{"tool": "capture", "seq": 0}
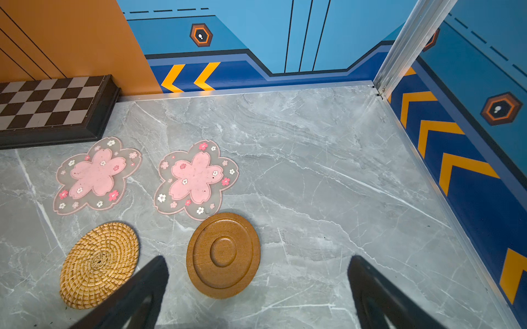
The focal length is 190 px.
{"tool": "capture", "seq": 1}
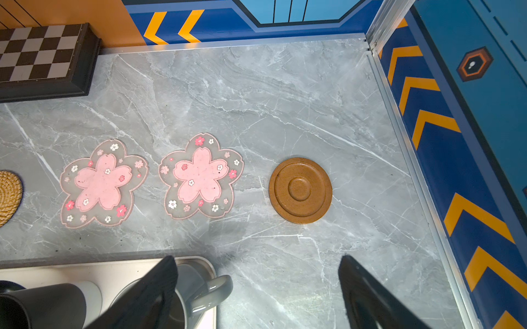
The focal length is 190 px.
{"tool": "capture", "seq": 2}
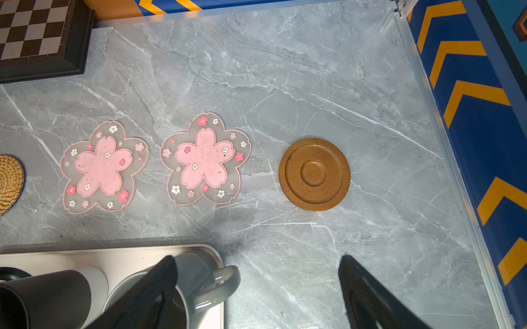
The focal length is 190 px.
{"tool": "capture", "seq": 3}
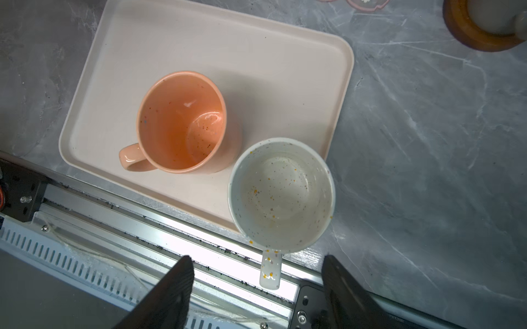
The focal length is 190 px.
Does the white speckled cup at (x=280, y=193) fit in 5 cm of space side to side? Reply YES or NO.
NO
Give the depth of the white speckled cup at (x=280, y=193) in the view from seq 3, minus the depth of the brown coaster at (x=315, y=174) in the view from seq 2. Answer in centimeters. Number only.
-5.2
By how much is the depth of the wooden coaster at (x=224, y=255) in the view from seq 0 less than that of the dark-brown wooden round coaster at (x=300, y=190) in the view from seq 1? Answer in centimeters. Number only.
4.6
